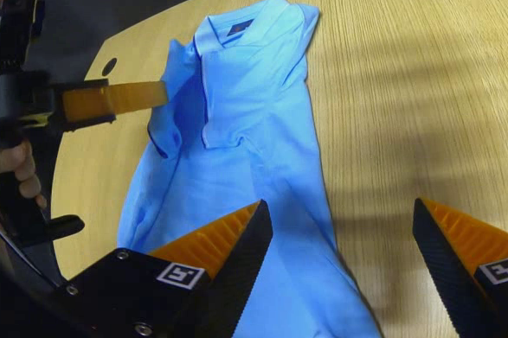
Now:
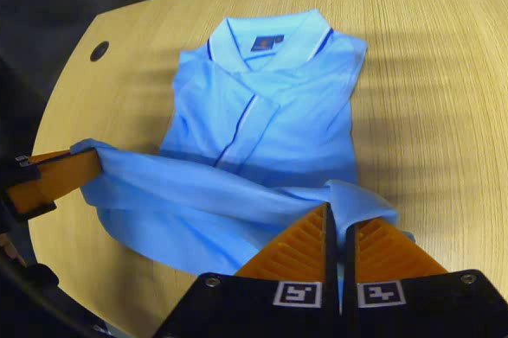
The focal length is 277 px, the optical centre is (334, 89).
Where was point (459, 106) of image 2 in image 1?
[406, 45]
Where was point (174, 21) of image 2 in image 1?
[168, 29]
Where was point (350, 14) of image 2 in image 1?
out of view
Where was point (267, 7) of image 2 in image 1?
[242, 2]
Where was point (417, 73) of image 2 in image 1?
[365, 26]
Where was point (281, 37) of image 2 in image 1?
[251, 21]
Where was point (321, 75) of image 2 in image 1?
[277, 37]
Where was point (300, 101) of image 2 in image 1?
[262, 63]
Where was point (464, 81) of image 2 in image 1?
[411, 24]
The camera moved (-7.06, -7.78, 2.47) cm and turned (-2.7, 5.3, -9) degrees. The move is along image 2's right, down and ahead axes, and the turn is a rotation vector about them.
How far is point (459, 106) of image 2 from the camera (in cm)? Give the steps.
Same point in image 1: (406, 45)
Lens distortion: too large to triangulate
Depth ~ 26.9 cm
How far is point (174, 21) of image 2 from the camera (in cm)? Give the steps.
Same point in image 1: (168, 29)
Lens distortion: too large to triangulate
Depth ~ 40.6 cm
